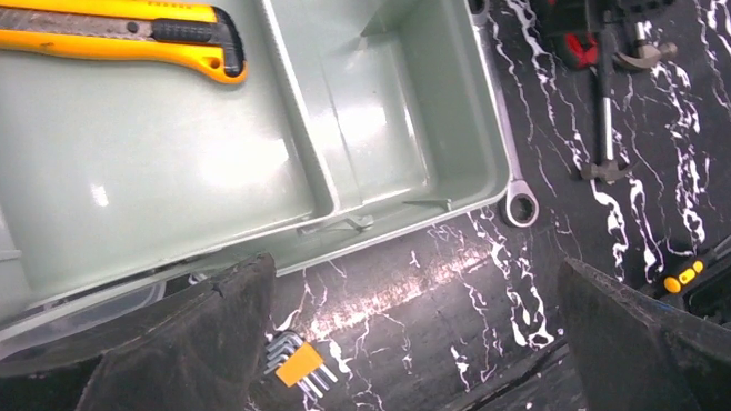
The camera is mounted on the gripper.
Question: To center the gripper on the orange utility knife @ <71, 26>, go left or right?
Answer: left

Question: What's the depth to the orange utility knife @ <71, 26>? A rough figure will do.
Answer: 0.22 meters

